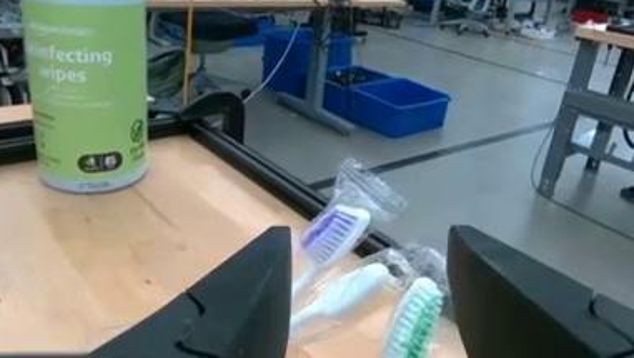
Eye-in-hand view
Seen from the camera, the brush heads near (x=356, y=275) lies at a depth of 0.21 m.
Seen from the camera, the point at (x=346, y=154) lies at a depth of 2.89 m.
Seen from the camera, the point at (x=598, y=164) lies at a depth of 3.10 m.
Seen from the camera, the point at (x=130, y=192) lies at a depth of 0.53 m.
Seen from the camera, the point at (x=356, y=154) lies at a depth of 2.90 m.
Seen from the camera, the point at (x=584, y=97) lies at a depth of 2.43 m.
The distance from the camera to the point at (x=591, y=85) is 2.72 m.
